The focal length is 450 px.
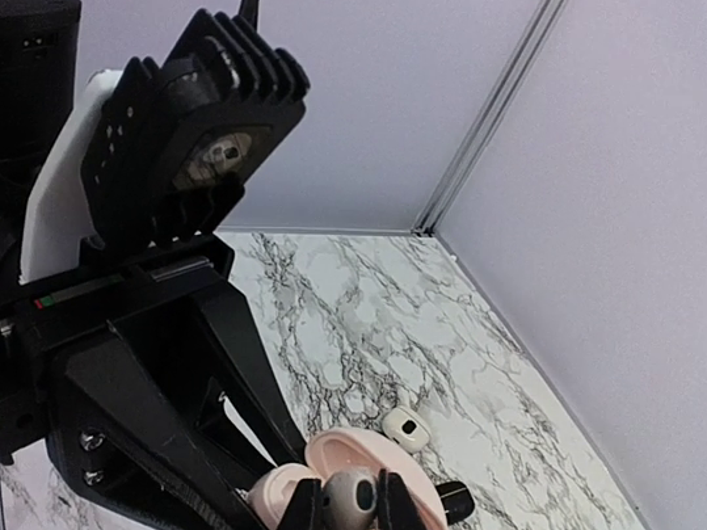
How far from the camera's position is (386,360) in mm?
554

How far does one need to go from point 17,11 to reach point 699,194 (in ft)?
2.26

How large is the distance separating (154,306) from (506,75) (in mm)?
782

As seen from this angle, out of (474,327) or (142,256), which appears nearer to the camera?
(142,256)

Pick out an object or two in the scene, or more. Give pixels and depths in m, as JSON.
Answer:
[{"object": "pale pink earbud", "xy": [352, 501], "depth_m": 0.079}, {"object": "white earbud", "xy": [405, 428], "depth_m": 0.465}]

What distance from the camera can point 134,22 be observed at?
0.43 meters

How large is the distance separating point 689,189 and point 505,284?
35.5 centimetres

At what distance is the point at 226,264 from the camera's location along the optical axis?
0.17m

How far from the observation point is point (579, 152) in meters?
0.64

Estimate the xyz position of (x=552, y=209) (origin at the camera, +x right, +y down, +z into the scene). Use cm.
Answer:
(32.2, -9.0, 68.0)

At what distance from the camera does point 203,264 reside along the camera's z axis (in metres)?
0.15

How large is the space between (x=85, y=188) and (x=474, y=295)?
2.355 feet

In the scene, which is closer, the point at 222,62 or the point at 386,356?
the point at 222,62

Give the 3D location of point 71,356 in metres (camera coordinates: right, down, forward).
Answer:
(-0.068, 0.022, 0.094)

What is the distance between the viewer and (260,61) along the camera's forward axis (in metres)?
0.08

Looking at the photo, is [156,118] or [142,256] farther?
[142,256]

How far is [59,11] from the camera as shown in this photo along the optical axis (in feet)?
0.37

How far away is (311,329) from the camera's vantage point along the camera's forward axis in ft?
1.78
